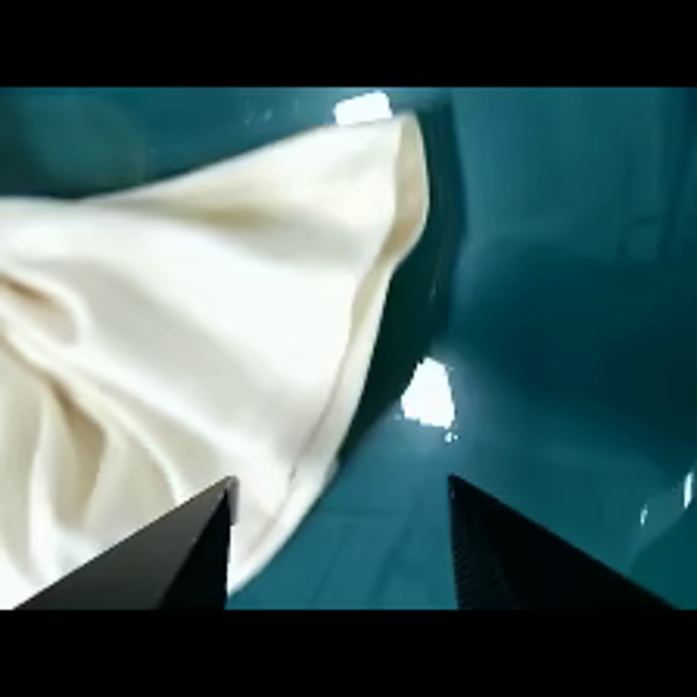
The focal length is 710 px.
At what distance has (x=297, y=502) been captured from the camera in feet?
0.638

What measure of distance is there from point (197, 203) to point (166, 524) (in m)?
0.083

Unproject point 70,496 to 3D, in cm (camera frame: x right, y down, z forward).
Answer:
(-7.1, 3.4, 21.9)

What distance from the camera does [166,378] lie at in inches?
7.63

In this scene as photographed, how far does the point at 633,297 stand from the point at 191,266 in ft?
0.340

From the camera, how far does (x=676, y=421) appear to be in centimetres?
15.3

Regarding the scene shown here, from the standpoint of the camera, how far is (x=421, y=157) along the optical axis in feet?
0.505

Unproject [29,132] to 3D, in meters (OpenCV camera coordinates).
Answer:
(-0.075, -0.070, 0.197)

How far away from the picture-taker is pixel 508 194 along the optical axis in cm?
15.1

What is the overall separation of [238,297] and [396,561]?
84 millimetres

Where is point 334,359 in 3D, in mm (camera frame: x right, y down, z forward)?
(8, -7, 175)

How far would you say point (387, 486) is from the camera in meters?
0.189

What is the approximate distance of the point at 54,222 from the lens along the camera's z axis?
7.74 inches

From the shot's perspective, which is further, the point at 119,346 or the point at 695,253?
the point at 119,346

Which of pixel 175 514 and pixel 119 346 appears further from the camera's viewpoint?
pixel 119 346

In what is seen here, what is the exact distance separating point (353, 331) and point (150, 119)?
0.075 m

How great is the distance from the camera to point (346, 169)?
0.161 m

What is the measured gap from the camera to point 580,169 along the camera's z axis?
0.470 feet

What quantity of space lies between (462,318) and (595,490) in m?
0.051

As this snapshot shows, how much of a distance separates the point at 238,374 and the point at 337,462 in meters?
0.035
